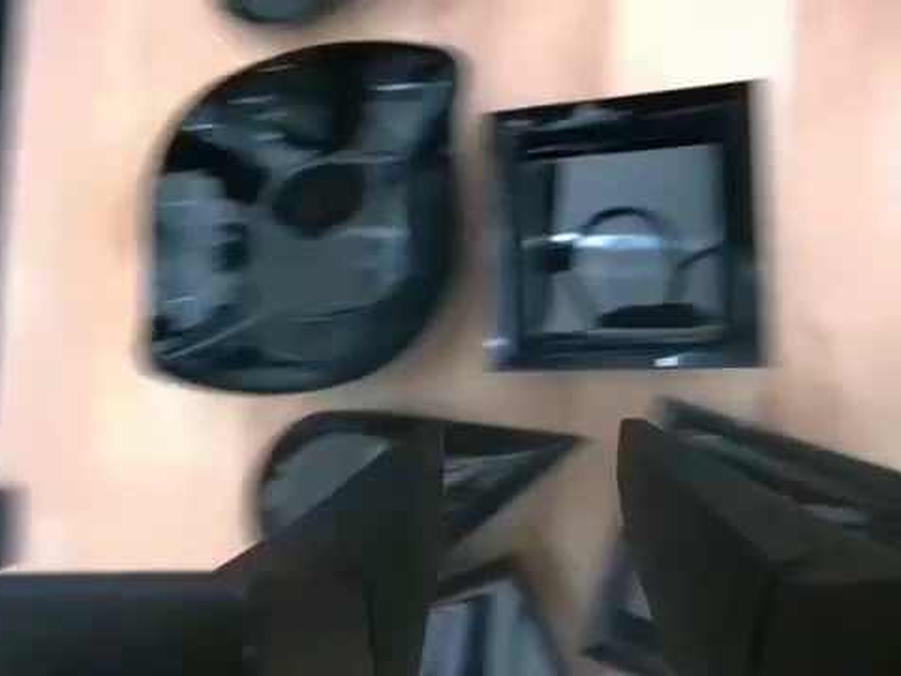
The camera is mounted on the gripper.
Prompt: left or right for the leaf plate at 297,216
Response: Pretty sure it's left.

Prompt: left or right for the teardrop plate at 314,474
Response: Pretty sure it's left.

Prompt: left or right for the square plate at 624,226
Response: Pretty sure it's right.

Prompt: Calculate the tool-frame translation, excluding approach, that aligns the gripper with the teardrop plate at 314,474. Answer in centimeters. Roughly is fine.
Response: Go 5 cm left and 3 cm down.

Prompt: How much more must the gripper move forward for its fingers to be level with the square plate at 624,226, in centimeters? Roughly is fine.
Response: Around 5 cm forward.

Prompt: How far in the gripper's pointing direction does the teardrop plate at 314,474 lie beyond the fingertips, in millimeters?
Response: That'd be 42 mm.

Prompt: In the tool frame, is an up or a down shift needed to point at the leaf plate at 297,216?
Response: It's up in the gripper's frame.

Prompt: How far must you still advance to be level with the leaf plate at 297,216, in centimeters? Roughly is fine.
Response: Roughly 5 cm.

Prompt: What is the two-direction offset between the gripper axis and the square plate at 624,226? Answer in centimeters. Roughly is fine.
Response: It's 2 cm right and 3 cm up.

